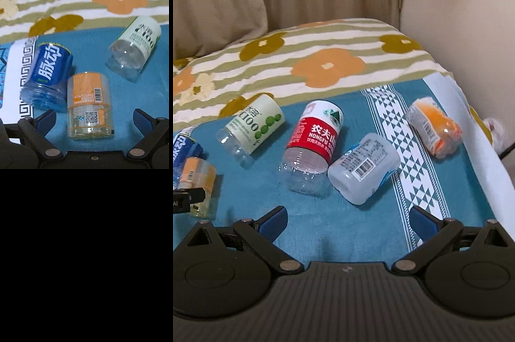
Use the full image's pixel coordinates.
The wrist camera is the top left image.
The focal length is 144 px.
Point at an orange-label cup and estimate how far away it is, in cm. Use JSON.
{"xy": [89, 105], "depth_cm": 16.0}
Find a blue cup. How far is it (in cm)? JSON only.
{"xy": [48, 76], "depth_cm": 17.5}
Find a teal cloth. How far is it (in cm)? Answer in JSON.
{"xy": [146, 91], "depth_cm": 23.0}
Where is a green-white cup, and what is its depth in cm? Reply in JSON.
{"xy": [134, 45], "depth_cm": 19.8}
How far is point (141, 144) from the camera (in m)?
0.07
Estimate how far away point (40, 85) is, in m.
0.17
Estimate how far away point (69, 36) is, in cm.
28.4
